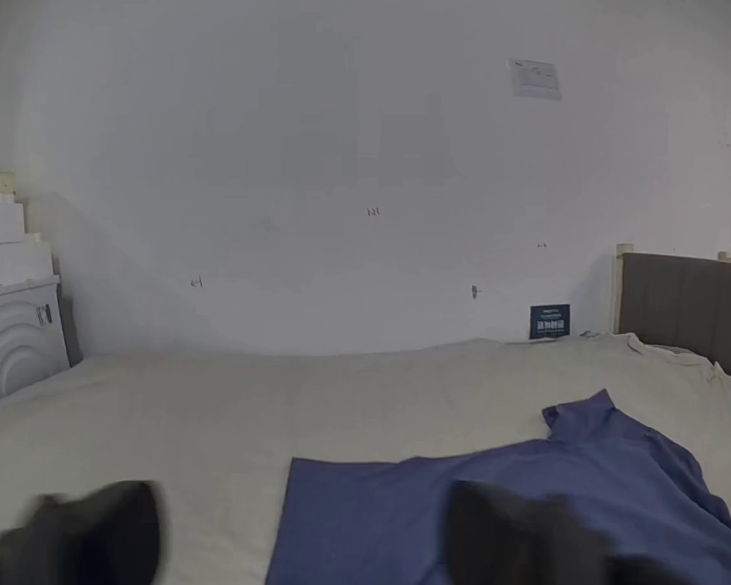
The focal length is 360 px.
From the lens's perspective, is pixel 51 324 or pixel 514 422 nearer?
pixel 514 422

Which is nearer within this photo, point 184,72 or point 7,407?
point 7,407

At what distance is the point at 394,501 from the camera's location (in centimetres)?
42.6

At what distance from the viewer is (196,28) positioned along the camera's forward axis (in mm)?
1066

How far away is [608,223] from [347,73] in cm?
111.0

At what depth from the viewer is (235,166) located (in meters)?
1.154

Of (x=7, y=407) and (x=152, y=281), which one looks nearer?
(x=7, y=407)

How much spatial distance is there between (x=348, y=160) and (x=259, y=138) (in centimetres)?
31.6

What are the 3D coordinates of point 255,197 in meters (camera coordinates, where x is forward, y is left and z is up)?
(1.173, 0.366, 0.330)

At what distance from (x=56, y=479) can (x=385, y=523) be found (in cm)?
52.3

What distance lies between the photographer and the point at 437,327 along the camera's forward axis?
1.247 meters

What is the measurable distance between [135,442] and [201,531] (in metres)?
0.298

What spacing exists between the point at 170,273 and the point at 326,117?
0.793 m

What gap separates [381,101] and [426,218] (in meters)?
0.432

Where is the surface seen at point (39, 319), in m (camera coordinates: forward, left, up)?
(0.942, 1.172, -0.075)

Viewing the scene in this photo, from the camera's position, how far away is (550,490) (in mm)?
420

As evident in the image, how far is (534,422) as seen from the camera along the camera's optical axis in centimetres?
62.1

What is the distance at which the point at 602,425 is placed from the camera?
543mm

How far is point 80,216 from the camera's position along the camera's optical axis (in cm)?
114.4

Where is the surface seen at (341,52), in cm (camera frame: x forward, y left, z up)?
(111.4, 5.2, 85.3)

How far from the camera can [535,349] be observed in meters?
1.081
